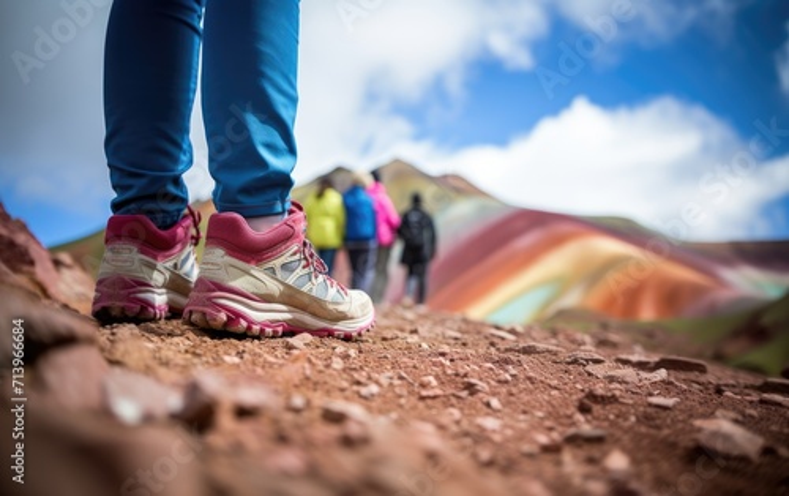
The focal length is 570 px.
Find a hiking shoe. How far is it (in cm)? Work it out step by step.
Pixel: (272, 283)
Edge pixels: (201, 263), (374, 316)
Size in pixels = √((374 − 201)² + (316 − 263)²) = 181 px
Physical size ≈ 25.1 cm
Depth = focal length × physical size / size in pixels = 570 × 25.1 / 181 = 79.0 cm
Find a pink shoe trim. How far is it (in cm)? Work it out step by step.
Pixel: (242, 321)
Edge pixels: (186, 304), (371, 327)
Size in pixels = √((371 − 186)² + (327 − 304)²) = 186 px
Physical size ≈ 24.9 cm
Depth = focal length × physical size / size in pixels = 570 × 24.9 / 186 = 76.3 cm
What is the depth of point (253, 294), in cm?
78.3
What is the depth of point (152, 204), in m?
0.831
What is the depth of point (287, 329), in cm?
83.6
